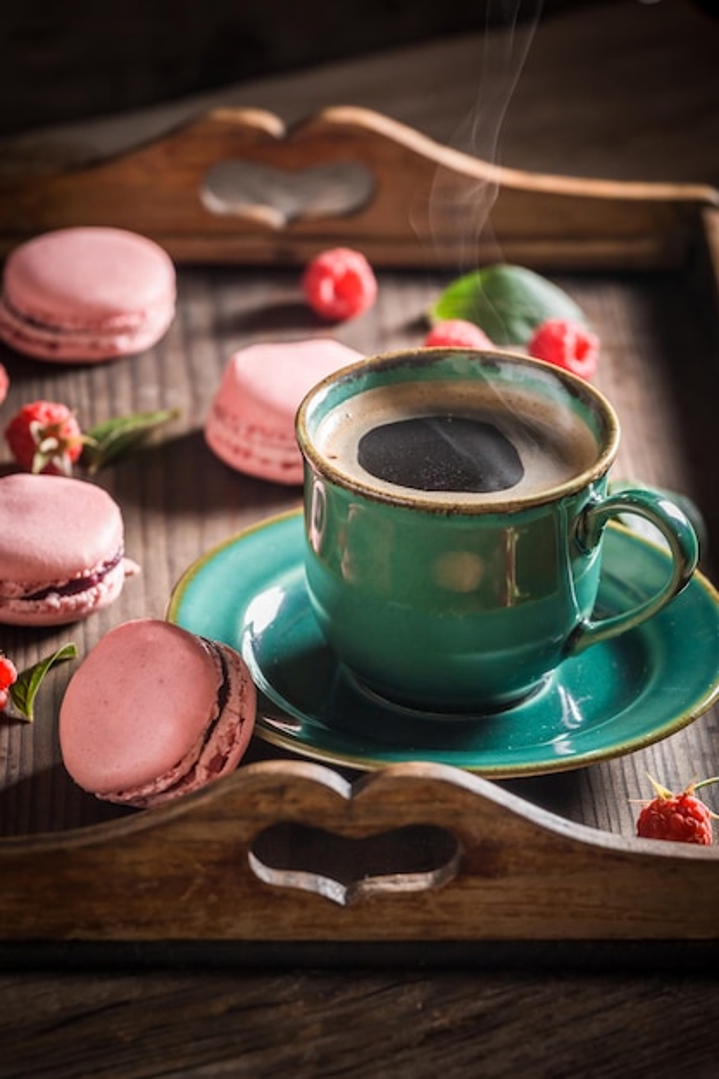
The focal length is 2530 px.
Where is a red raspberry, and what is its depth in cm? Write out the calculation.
Pixel: (340, 283)
Endpoints: (302, 276), (376, 293)
Span in pixels = sqrt((376 - 302)^2 + (293 - 276)^2) = 76 px
Physical span ≈ 2.5 cm
Distance = focal length * physical span / span in pixels = 2530 * 2.5 / 76 = 83.2 cm
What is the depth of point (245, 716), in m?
0.599
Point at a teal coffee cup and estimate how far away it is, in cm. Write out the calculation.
Pixel: (466, 524)
Endpoints: (397, 352), (535, 690)
Span in pixels = sqrt((535 - 397)^2 + (690 - 352)^2) = 365 px
Physical span ≈ 8.7 cm
Distance = focal length * physical span / span in pixels = 2530 * 8.7 / 365 = 60.3 cm
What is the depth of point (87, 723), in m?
0.593
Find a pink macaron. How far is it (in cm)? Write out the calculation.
Pixel: (156, 714)
Endpoints: (62, 759), (247, 669)
Span in pixels = sqrt((247 - 62)^2 + (759 - 669)^2) = 206 px
Physical span ≈ 4.8 cm
Distance = focal length * physical span / span in pixels = 2530 * 4.8 / 206 = 59.0 cm
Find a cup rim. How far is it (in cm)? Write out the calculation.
Pixel: (457, 504)
Endpoints: (295, 431), (616, 438)
Span in pixels = sqrt((616 - 295)^2 + (438 - 431)^2) = 321 px
Physical span ≈ 7.5 cm
Distance = focal length * physical span / span in pixels = 2530 * 7.5 / 321 = 59.1 cm
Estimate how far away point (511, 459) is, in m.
0.622
